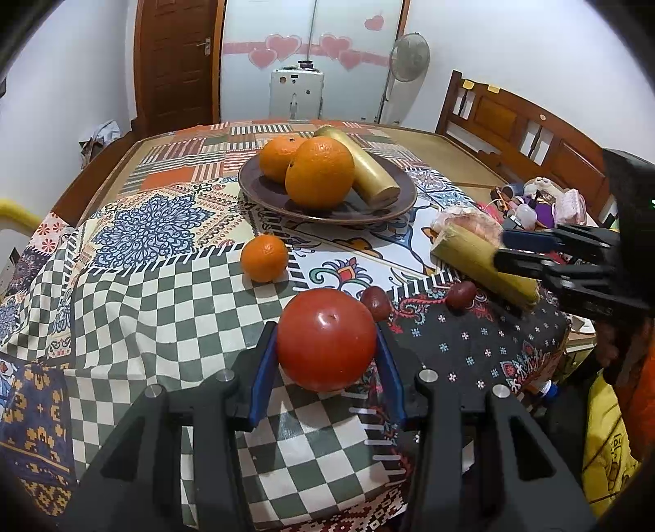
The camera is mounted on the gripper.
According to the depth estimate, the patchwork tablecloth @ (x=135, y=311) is 5 inches from the camera.
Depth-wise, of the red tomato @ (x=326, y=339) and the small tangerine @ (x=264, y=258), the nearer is the red tomato.
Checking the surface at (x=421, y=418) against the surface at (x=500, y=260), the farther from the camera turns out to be the surface at (x=500, y=260).
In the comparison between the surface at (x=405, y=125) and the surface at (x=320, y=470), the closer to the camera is the surface at (x=320, y=470).
